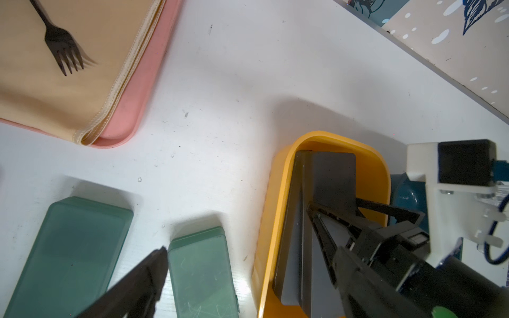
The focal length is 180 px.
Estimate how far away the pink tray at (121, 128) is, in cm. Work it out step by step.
Actual span: about 17.8 cm
Edges: (108, 147), (177, 15)
Span in the image = sqrt((177 - 108)^2 + (147 - 15)^2) = 149 px
Distance = focal length * actual span / span in the image = 180 * 17.8 / 149 = 21.5 cm
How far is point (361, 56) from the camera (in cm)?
32.1
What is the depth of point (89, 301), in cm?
18.4
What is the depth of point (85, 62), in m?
0.20
